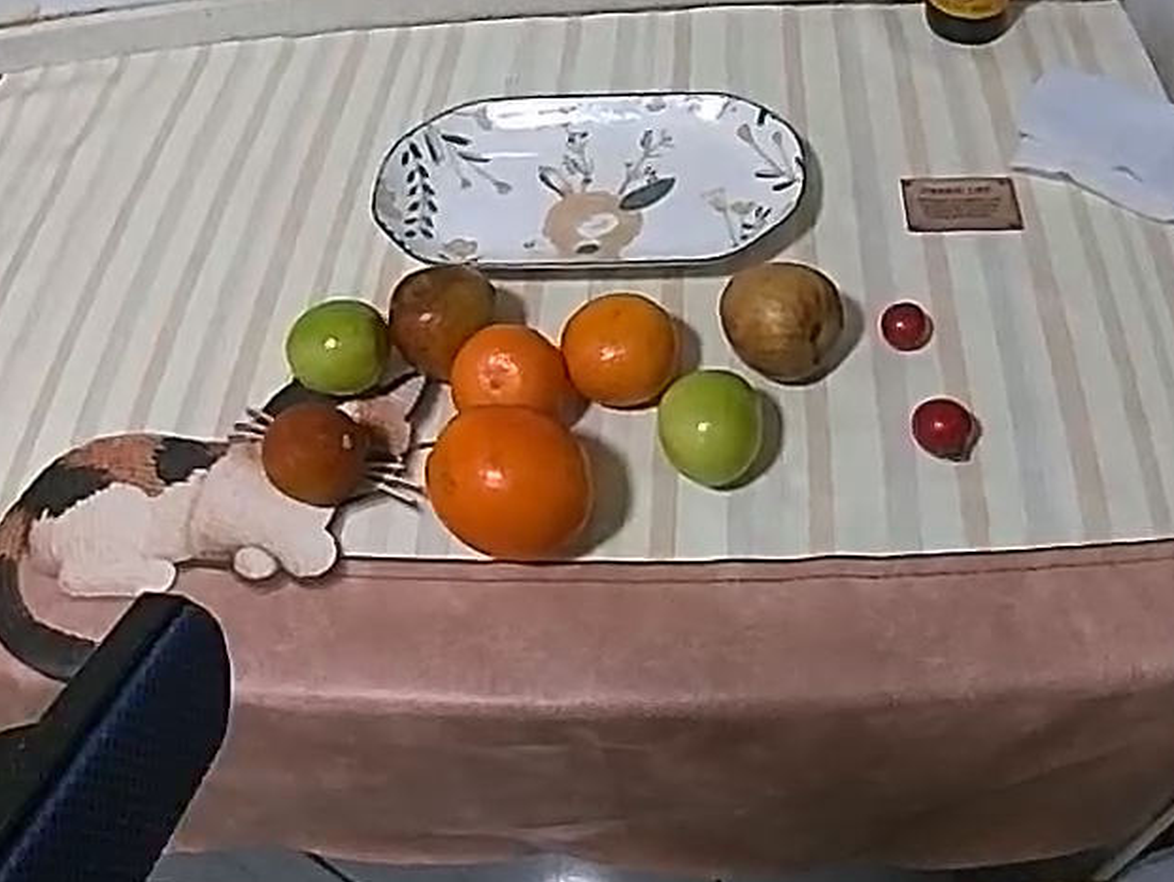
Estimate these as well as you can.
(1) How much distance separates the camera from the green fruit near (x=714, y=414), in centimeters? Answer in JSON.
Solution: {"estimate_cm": 58.9}
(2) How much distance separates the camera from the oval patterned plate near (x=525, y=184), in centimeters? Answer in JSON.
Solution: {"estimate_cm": 76.3}
